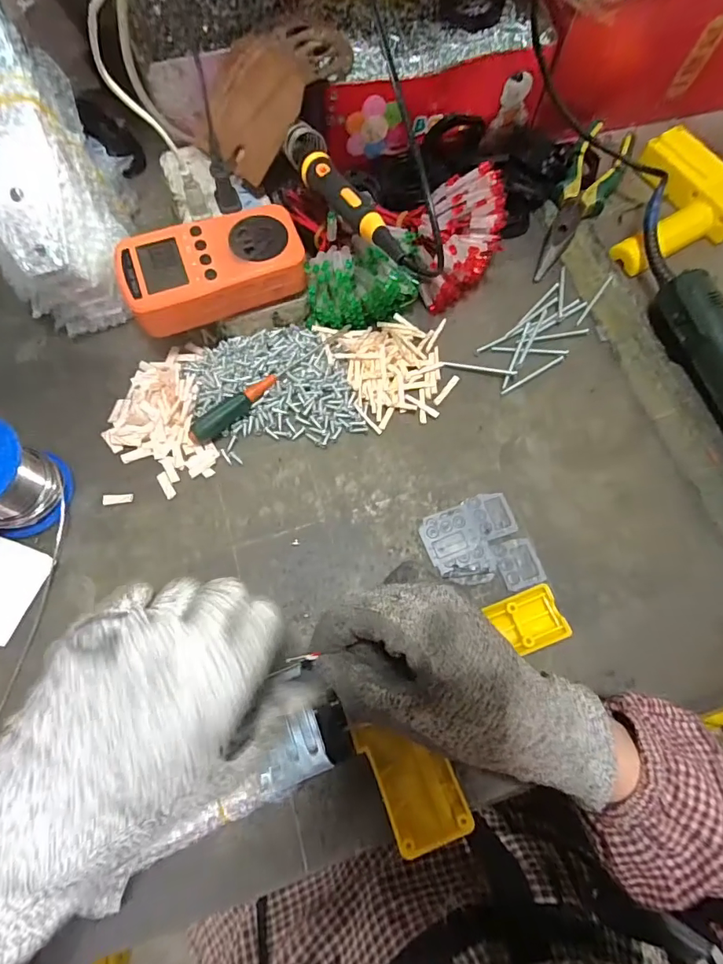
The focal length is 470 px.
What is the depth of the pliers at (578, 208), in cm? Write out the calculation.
Opposite edges: (588, 144), (535, 282)
Real size across the line of sight ~ 13.7 cm
Size in pixels = sqrt((588 - 535)**2 + (282 - 144)**2) = 148 px
Depth = focal length * real size / size in pixels = 470 * 13.7 / 148 = 43.5 cm
